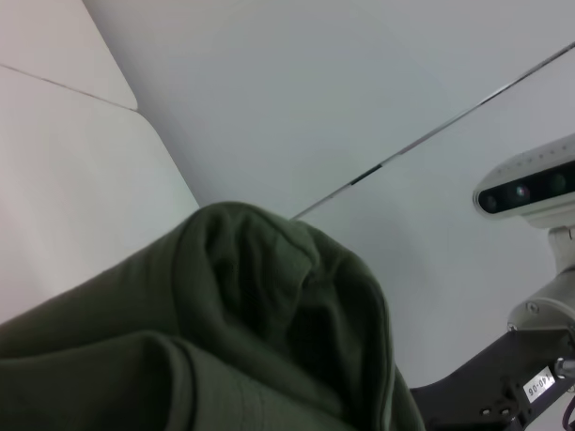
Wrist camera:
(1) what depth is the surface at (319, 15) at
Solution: Somewhere near 652 mm.
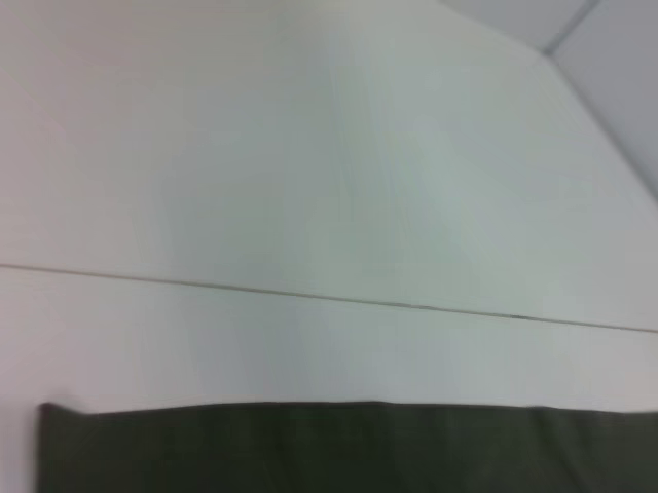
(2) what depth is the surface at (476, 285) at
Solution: Somewhere near 532 mm.
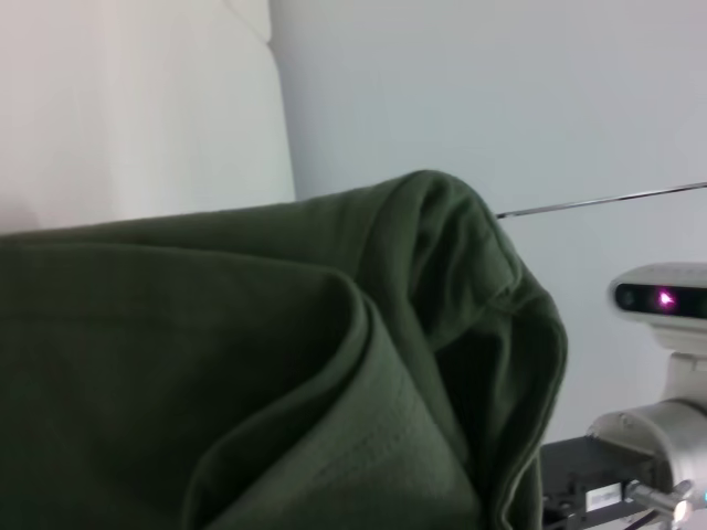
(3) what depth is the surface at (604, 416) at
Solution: Somewhere near 353 mm.
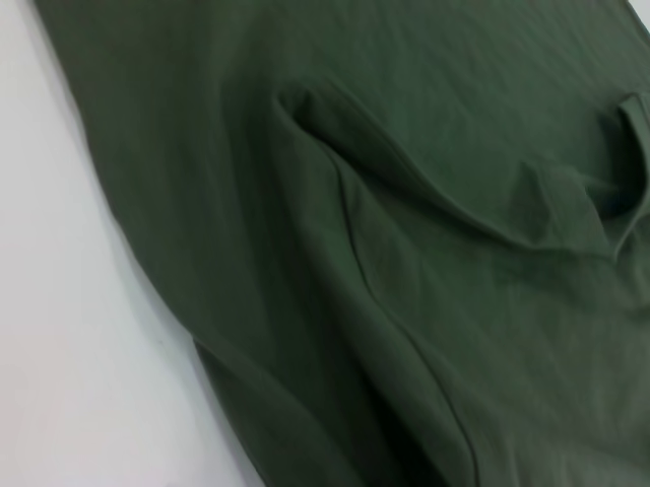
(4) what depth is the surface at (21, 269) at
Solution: Somewhere near 203 mm.
